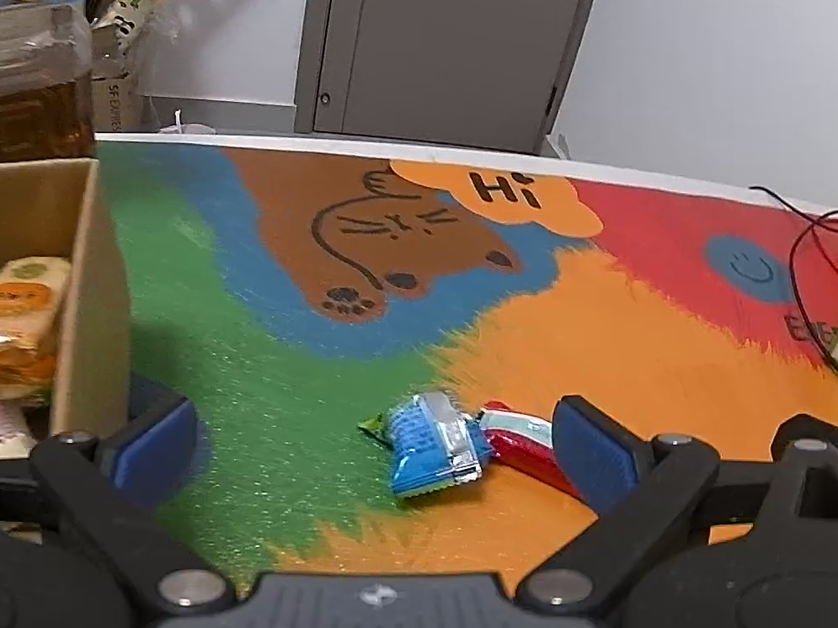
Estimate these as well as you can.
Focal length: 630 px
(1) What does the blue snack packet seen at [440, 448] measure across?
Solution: 3.8 centimetres
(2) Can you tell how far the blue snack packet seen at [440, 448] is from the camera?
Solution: 24.6 centimetres
